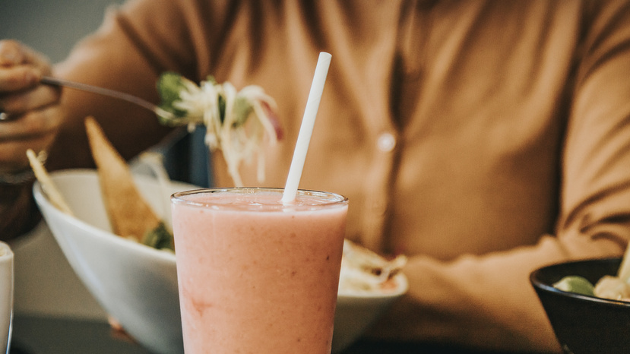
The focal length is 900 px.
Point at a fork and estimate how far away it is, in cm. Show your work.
Pixel: (108, 93)
Endpoints: (42, 76), (175, 117)
Apparent span = √((175 − 42)² + (117 − 76)²) = 139 px
Real span ≈ 9.5 cm
Distance = focal length × real span ÷ apparent span = 900 × 9.5 ÷ 139 = 61.5 cm
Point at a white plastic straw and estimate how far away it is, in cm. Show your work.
Pixel: (307, 128)
Endpoints: (287, 201), (325, 52)
Apparent span = √((325 − 287)² + (201 − 52)²) = 154 px
Real span ≈ 7.4 cm
Distance = focal length × real span ÷ apparent span = 900 × 7.4 ÷ 154 = 43.2 cm
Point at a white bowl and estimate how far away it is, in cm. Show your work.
Pixel: (156, 270)
Endpoints: (34, 197), (353, 339)
Apparent span = √((353 − 34)² + (339 − 197)²) = 349 px
Real span ≈ 21.0 cm
Distance = focal length × real span ÷ apparent span = 900 × 21.0 ÷ 349 = 54.2 cm
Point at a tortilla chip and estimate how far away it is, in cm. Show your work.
Pixel: (119, 188)
Endpoints: (87, 118), (140, 239)
Apparent span = √((140 − 87)² + (239 − 118)²) = 132 px
Real span ≈ 9.1 cm
Distance = focal length × real span ÷ apparent span = 900 × 9.1 ÷ 132 = 62.0 cm
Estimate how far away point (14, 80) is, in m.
0.60
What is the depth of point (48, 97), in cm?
64.4
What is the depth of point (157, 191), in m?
0.69
